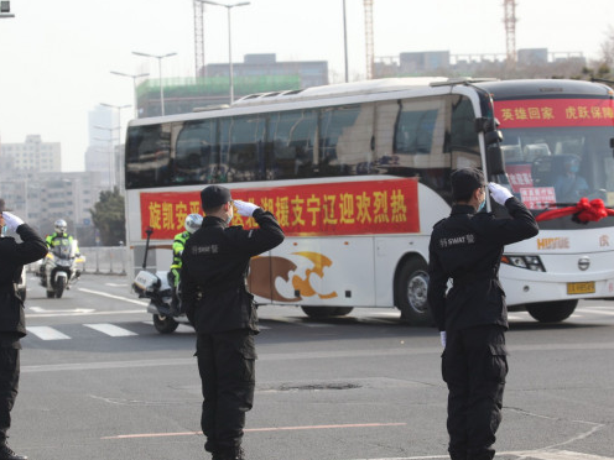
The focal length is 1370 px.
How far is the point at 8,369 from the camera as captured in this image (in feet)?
31.8

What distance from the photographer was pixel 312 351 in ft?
60.9

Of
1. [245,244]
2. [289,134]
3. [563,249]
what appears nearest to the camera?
[245,244]

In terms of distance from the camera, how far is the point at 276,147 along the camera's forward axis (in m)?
23.7

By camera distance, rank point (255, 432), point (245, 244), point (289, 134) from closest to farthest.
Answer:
point (245, 244) → point (255, 432) → point (289, 134)

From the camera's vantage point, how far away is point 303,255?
76.8 feet

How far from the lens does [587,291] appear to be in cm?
1993

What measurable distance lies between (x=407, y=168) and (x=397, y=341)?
320cm

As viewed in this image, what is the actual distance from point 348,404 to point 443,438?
2.44 meters

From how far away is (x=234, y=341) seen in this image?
8.80 meters

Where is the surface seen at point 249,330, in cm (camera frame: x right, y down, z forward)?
(-37, 65, 884)

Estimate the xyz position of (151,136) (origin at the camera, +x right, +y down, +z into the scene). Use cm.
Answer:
(-304, -183, 2667)

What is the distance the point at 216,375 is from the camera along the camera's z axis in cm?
890

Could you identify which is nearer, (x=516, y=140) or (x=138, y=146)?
(x=516, y=140)

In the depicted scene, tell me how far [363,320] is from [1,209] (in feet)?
49.6

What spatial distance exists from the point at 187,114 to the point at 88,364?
29.3ft

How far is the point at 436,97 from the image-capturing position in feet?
69.1

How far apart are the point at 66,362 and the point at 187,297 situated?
9281 millimetres

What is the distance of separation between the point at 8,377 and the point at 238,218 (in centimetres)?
1638

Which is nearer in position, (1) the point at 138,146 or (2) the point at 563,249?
(2) the point at 563,249

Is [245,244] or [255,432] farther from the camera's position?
[255,432]

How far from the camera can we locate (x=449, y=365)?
814 centimetres

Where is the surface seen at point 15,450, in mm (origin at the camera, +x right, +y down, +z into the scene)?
(-2191, 1661, 10236)
